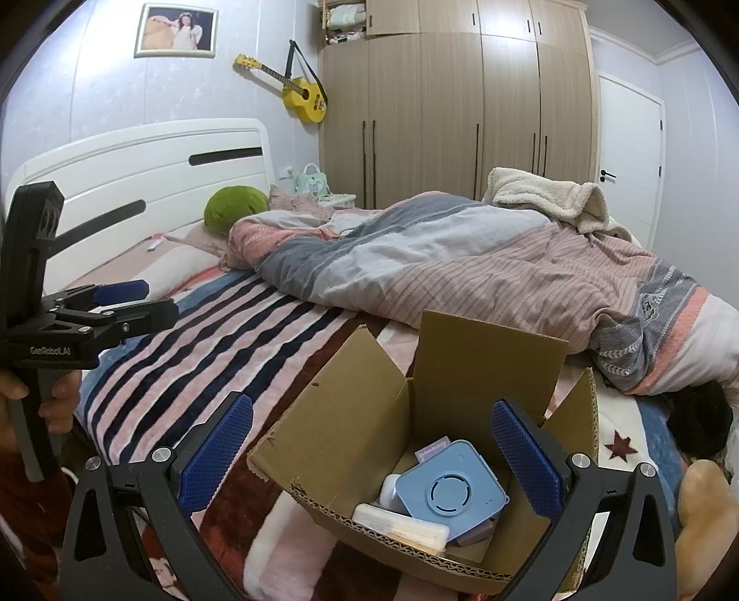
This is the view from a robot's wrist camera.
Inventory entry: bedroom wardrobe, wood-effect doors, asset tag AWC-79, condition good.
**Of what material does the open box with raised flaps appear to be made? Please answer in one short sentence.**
The open box appears to be made of corrugated cardboard.

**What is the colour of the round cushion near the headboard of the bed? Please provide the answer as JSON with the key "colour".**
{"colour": "green"}

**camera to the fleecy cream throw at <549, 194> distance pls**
25.7 inches

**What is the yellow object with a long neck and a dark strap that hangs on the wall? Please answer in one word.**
Guitar

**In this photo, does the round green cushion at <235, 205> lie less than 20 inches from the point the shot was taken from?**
No

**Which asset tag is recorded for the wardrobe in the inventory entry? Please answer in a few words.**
Asset tag AWC-79

